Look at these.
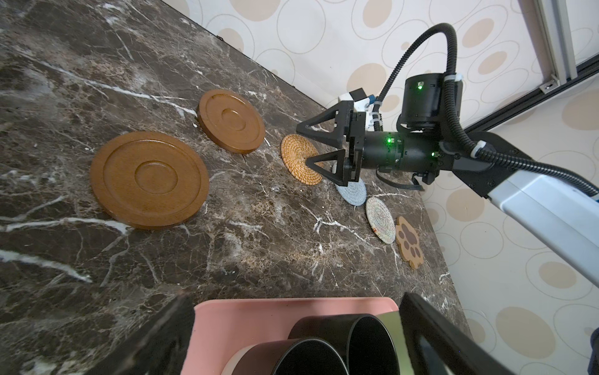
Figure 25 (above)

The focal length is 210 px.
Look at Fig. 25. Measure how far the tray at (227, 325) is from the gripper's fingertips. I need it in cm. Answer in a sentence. The tray at (227, 325) sits 17.0 centimetres from the gripper's fingertips.
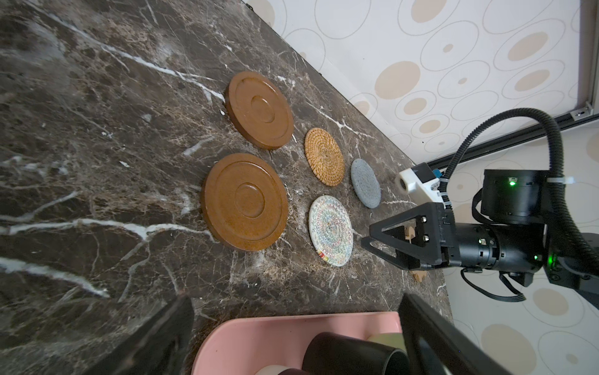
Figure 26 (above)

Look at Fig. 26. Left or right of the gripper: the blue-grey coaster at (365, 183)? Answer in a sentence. The blue-grey coaster at (365, 183) is positioned to the gripper's right.
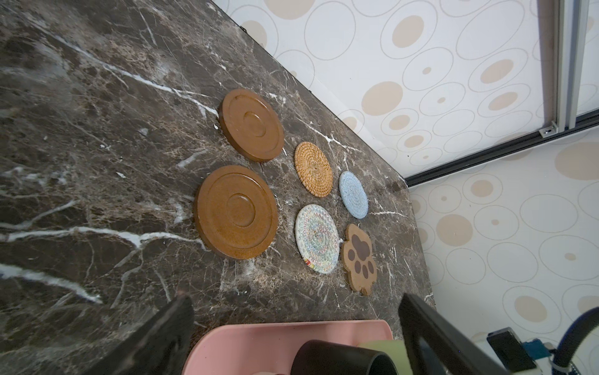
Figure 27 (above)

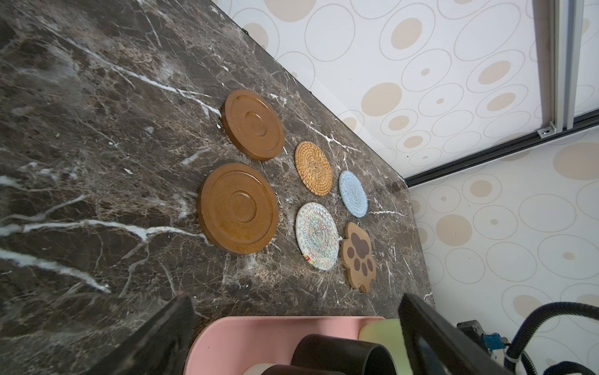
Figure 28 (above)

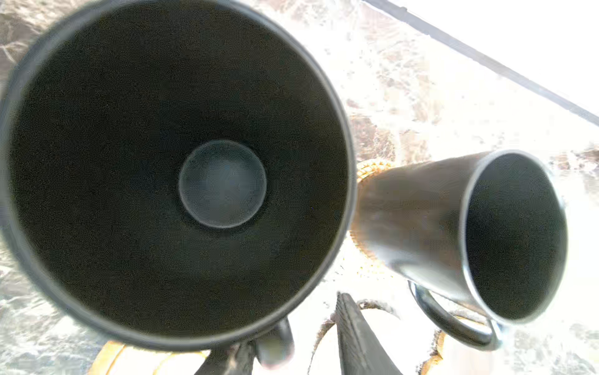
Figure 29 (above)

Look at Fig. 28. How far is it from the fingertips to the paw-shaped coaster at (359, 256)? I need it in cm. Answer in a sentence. From the end effector fingertips to the paw-shaped coaster at (359, 256) it is 36.4 centimetres.
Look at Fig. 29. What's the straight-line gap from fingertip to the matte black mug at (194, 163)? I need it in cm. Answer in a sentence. Distance from the claw tips to the matte black mug at (194, 163) is estimated at 10.8 centimetres.
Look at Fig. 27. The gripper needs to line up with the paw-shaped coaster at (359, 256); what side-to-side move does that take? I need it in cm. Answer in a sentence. Lining my fingers up with the paw-shaped coaster at (359, 256) takes a sideways move of 13.0 centimetres right.
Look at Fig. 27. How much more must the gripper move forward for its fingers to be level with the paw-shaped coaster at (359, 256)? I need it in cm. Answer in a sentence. Depth-wise, along the approach, the paw-shaped coaster at (359, 256) lies in front of the fingers by 25.4 centimetres.
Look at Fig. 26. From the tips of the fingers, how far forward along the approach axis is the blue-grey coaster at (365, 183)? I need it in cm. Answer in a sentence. The forward distance from the fingertips along the gripper's pointing direction to the blue-grey coaster at (365, 183) is 34.7 centimetres.
